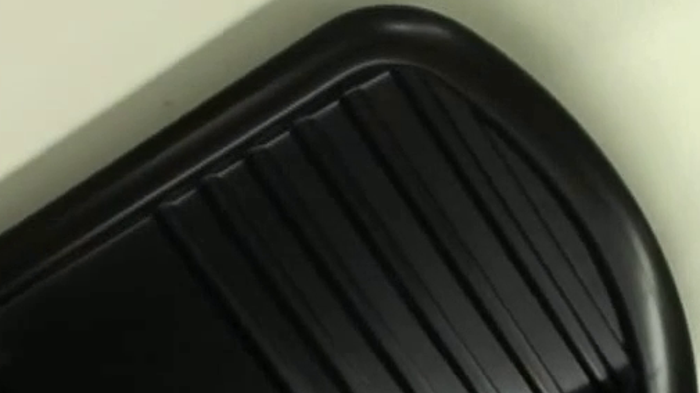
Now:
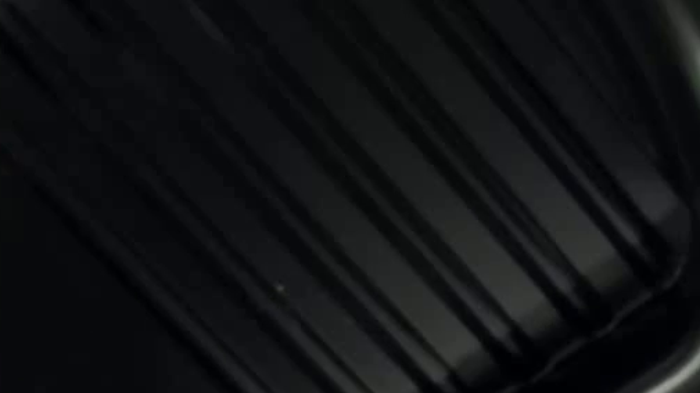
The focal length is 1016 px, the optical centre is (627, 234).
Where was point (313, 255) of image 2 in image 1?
[390, 358]
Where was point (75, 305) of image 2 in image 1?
[221, 369]
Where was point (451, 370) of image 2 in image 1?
out of view
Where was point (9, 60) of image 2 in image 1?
[210, 212]
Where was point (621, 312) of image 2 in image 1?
out of view
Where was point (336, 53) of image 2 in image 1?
[427, 238]
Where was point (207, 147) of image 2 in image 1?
[332, 283]
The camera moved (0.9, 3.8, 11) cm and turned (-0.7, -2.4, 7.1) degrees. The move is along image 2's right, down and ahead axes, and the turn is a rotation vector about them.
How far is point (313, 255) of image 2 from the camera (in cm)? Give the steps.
In image 1: (390, 358)
Lens distortion: small
Corrected for the turn = (390, 358) rotated by (0.7, 2.4, -7.1) degrees = (451, 370)
Disparity in x = 451 - 313 = 138 px
Pixels from centre = 451 - 627 = -176 px
Depth = (focal length * move right - pixels from centre * move ahead) / disparity = (1016 * 0.9 - (-176) * 11) / 138 = (914.4 - (-1936)) / 138 = 2850.4 / 138 = 20.7 cm
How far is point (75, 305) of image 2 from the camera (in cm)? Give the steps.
In image 1: (221, 369)
Lens distortion: small
Corrected for the turn = (221, 369) rotated by (0.7, 2.4, -7.1) degrees = (289, 400)
Disparity in x = 289 - 75 = 214 px
Pixels from centre = 289 - 627 = -338 px
Depth = (focal length * move right - pixels from centre * move ahead) / disparity = (1016 * 0.9 - (-338) * 11) / 214 = (914.4 - (-3718)) / 214 = 4632.4 / 214 = 21.6 cm
